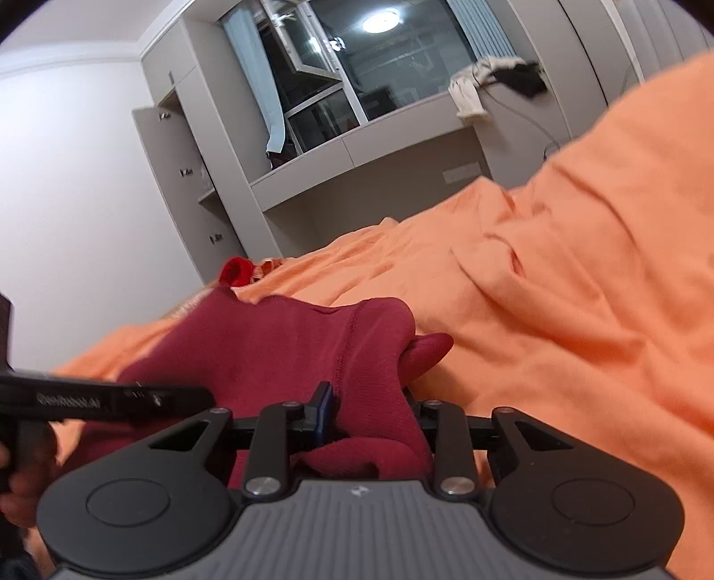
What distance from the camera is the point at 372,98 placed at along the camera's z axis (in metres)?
2.20

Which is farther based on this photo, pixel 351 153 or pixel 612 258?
pixel 351 153

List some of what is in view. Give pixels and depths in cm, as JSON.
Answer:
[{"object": "orange cover", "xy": [580, 290], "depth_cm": 19.0}]

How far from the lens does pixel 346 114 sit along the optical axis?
2269mm

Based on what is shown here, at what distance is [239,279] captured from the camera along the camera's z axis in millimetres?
1444

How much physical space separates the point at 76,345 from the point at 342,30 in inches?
114.53

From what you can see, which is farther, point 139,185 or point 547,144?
point 139,185

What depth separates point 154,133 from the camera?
6.126ft

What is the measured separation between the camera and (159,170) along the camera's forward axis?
1911mm

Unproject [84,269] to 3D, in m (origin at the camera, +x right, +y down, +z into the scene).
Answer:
(-1.604, -0.250, 1.416)

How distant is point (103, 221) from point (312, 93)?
181.3 cm

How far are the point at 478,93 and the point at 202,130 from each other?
1.78 meters

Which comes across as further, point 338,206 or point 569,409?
point 338,206

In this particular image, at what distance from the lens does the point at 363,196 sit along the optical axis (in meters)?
2.32

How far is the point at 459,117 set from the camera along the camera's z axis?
4.504 ft

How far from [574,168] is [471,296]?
0.763 feet

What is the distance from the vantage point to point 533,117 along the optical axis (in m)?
1.28

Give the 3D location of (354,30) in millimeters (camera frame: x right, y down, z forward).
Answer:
(-50, -2260, 1941)
